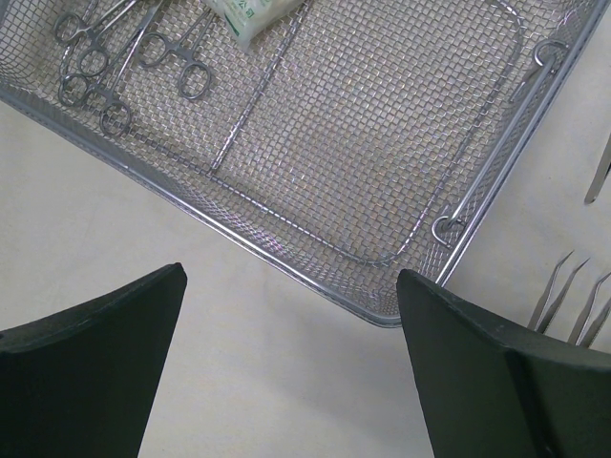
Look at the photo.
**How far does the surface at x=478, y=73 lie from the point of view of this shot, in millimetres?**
approx. 263 millimeters

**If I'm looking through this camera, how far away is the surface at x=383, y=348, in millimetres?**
approx. 268 millimeters

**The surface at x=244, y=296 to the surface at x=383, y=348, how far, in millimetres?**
approx. 108 millimeters

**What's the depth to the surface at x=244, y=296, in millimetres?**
approx. 279 millimeters

